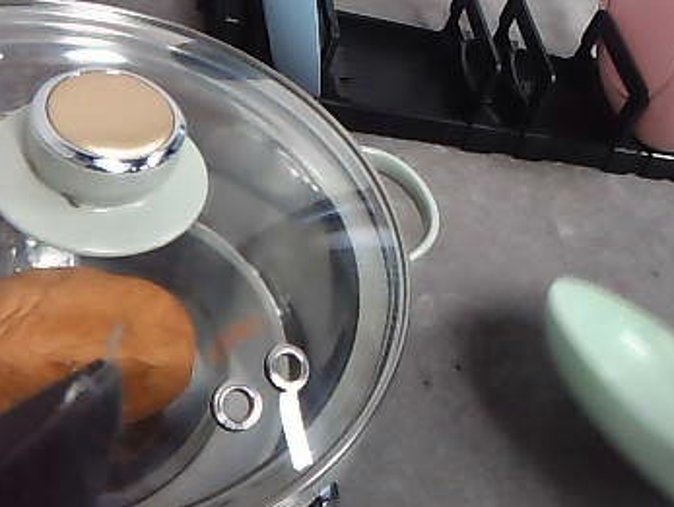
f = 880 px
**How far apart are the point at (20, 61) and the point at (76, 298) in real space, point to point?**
10.6 cm

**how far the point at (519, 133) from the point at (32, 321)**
39.7 cm

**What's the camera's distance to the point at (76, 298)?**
36.1 cm

